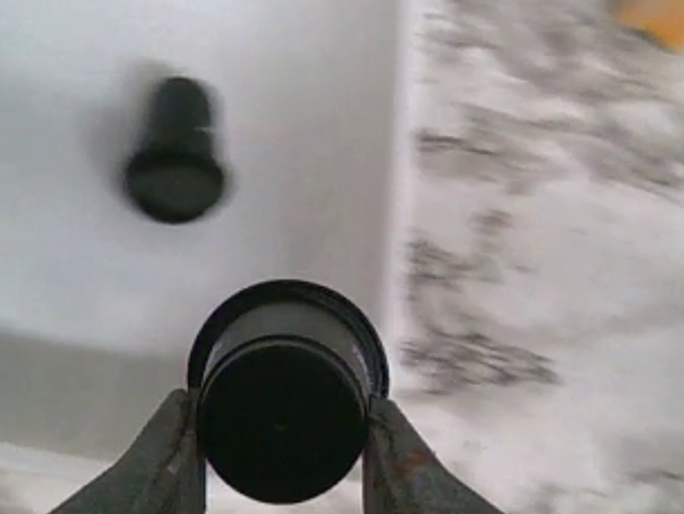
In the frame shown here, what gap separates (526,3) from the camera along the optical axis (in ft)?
1.380

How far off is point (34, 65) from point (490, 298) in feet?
0.627

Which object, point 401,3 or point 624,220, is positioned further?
point 624,220

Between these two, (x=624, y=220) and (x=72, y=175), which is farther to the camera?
(x=624, y=220)

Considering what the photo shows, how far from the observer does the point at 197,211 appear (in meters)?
0.290

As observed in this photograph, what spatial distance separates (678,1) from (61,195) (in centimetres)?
29.7

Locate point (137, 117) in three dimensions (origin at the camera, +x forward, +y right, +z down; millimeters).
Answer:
(311, -73, -49)

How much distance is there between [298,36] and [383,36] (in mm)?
54

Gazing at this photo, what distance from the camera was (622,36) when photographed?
0.442 meters

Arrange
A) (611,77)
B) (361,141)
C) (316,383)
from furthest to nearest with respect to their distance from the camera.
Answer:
(611,77) → (361,141) → (316,383)

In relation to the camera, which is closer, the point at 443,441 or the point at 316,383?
the point at 316,383

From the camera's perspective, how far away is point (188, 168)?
0.907 ft

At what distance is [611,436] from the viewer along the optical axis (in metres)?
0.349

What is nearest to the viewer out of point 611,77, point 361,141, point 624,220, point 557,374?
point 361,141

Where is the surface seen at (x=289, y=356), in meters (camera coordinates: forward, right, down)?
(0.133, -0.008, 0.015)

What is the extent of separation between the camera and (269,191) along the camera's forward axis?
0.320 m

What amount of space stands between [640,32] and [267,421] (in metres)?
0.379

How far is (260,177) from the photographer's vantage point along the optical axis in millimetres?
321

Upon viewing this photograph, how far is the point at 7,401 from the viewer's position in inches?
10.19

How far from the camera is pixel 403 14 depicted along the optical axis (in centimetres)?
29.7

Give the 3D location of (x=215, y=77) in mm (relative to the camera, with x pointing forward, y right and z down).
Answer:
(329, -48, -67)

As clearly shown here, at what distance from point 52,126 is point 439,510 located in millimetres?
243

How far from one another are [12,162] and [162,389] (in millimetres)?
91
